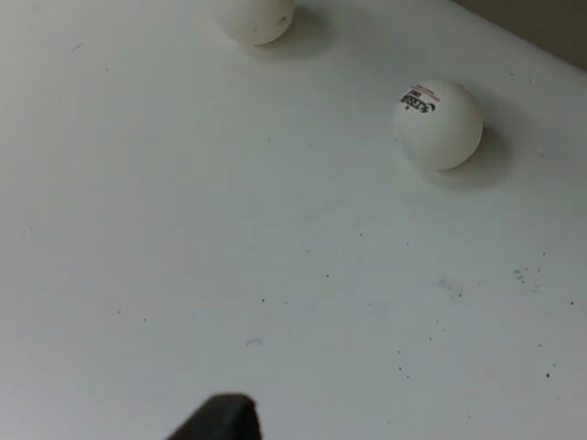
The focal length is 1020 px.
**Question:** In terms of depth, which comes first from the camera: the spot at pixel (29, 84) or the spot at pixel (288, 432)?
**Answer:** The spot at pixel (288, 432)

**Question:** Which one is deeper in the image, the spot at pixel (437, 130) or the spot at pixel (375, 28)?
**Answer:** The spot at pixel (375, 28)

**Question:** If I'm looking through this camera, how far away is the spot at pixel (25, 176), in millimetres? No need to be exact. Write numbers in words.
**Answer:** Four hundred ninety-four millimetres

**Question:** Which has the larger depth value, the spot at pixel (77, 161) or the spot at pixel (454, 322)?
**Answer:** The spot at pixel (77, 161)

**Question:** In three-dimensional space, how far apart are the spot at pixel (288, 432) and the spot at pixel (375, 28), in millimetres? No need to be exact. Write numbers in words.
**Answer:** Two hundred eighteen millimetres

